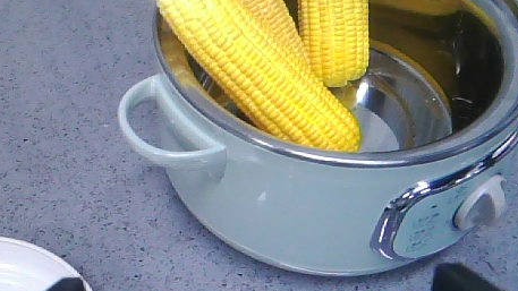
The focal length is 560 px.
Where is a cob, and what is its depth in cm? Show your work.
Location: (269, 82)
Edge pixels: (215, 79), (267, 28)
Size in pixels = sqrt((267 - 215)^2 + (79 - 28)^2) = 73 px
True size: about 4.5 cm
Distance = focal length * true size / size in pixels = 560 * 4.5 / 73 = 34.5 cm
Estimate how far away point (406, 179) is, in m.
0.296
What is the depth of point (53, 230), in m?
0.411
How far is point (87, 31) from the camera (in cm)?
56.1
